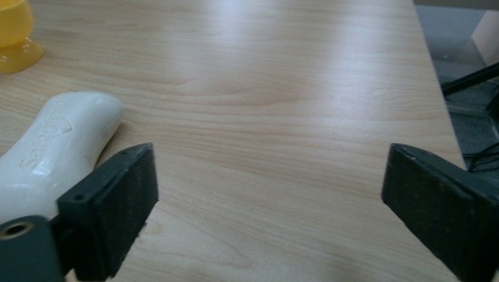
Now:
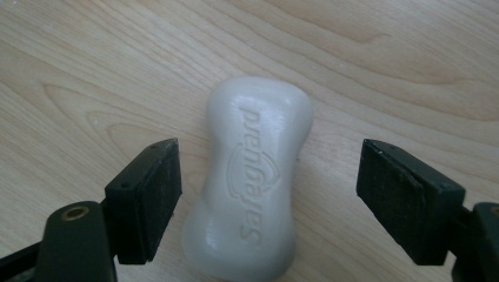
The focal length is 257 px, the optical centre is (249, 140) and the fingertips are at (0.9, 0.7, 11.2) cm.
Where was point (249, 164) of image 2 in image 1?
[47, 125]
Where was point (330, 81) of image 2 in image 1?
[153, 104]
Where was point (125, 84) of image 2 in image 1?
out of view
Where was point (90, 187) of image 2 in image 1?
out of view
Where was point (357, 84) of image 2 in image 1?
[173, 102]
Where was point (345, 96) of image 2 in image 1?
[164, 109]
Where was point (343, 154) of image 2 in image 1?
[162, 140]
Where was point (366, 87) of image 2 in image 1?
[180, 103]
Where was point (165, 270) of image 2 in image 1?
out of view
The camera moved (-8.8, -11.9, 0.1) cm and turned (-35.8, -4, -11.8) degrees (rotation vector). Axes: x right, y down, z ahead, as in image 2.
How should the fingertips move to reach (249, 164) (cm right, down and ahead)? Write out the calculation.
In image 1: (47, 125)
Lens distortion: small
Without the rotation = (47, 125) rotated by (35.8, 4, 11.8) degrees = (40, -120)
Parallax in y = -120 - 164 = -284 px
Pixels from centre = -120 - 140 = -260 px
Depth = (focal length * move down - pixels from centre * move ahead) / parallax = (257 * (-11.9) - (-260) * 0.1) / (-284) = (-3058.3 - (-26)) / (-284) = -3032.3 / (-284) = 10.7 cm
Right of the camera = (x - centre x) * depth / focal length = (249 - 249) * 10.7 / 257 = 0.0 cm
Down from the camera = (y - centre y) * depth / focal length = (164 - 140) * 10.7 / 257 = 1.0 cm
Offset = (right, down, depth) - fingertips = (0.0, 1.0, 10.7) - (0.9, 0.7, 11.2) = (-0.9, 0.3, -0.5) cm
If I closed now, would that point be between the fingertips? yes
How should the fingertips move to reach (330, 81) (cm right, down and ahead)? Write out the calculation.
In image 1: (153, 104)
Lens distortion: small
Without the rotation = (153, 104) rotated by (35.8, 4, 11.8) degrees = (173, -129)
Parallax in y = -129 - 81 = -210 px
Pixels from centre = -129 - 140 = -269 px
Depth = (focal length * move down - pixels from centre * move ahead) / parallax = (257 * (-11.9) - (-269) * 0.1) / (-210) = (-3058.3 - (-26.9)) / (-210) = -3031.4 / (-210) = 14.4 cm
Right of the camera = (x - centre x) * depth / focal length = (330 - 249) * 14.4 / 257 = 4.5 cm
Down from the camera = (y - centre y) * depth / focal length = (81 - 140) * 14.4 / 257 = -3.3 cm
Offset = (right, down, depth) - fingertips = (4.5, -3.3, 14.4) - (0.9, 0.7, 11.2) = (3.6, -4.0, 3.2) cm
If I closed now, would that point be between the fingertips? no
